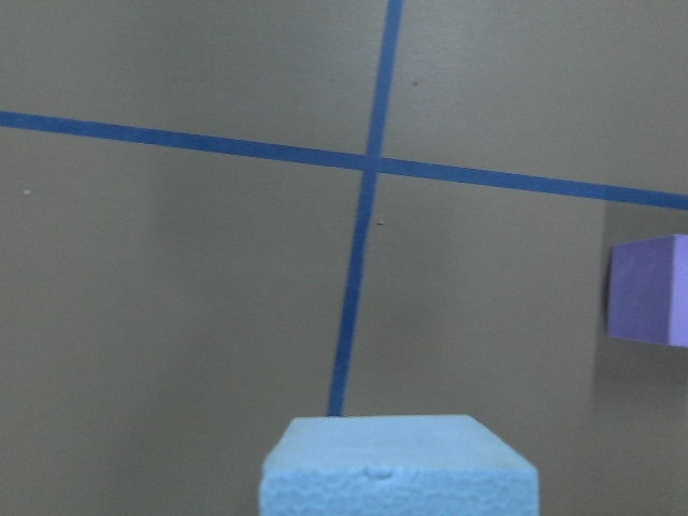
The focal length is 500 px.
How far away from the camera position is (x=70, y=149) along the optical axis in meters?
0.317

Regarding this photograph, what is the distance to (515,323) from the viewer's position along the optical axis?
1.044 feet

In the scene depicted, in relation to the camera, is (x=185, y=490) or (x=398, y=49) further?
(x=398, y=49)

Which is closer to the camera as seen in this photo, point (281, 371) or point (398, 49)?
point (281, 371)

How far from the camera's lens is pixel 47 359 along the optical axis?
307 millimetres

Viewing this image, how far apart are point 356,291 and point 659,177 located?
216mm

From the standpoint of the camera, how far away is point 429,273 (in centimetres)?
31.9

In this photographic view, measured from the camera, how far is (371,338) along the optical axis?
12.39 inches

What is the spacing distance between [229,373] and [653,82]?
0.341m

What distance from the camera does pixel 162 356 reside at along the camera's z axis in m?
0.309

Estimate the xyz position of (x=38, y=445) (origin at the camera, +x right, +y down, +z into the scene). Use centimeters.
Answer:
(-18.7, 11.6, 30.2)

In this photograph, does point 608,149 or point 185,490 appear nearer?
point 185,490

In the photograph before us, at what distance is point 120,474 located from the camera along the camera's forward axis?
0.993 ft

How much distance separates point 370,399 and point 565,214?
17.5 centimetres

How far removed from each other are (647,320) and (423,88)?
19.6 centimetres

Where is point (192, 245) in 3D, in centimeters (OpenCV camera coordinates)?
(-9.6, -0.7, 31.5)

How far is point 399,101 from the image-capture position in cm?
32.9

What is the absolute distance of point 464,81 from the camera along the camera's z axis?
1.087 ft

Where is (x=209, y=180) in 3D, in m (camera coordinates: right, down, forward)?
(-0.087, -0.049, 0.319)

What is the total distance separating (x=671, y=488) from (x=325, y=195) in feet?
0.948

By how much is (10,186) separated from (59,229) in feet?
0.140
